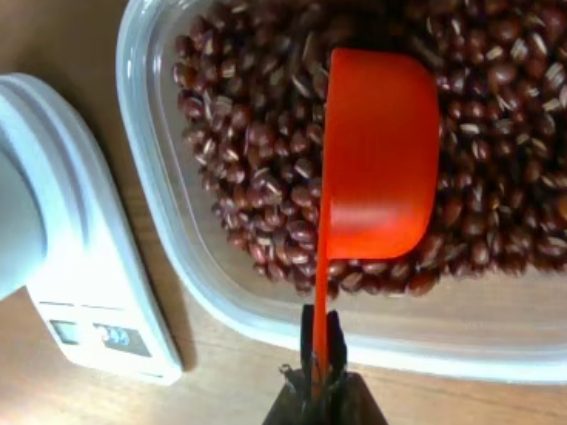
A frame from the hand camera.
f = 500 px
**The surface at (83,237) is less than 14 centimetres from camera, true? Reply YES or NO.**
NO.

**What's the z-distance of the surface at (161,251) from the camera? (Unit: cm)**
32.8 centimetres.

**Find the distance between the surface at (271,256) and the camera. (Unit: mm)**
169 millimetres.

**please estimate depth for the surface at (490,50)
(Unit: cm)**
12.1 centimetres.

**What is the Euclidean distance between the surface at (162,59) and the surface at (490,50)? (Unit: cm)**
9.9 centimetres.

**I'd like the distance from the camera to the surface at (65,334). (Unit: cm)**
42.4 centimetres.

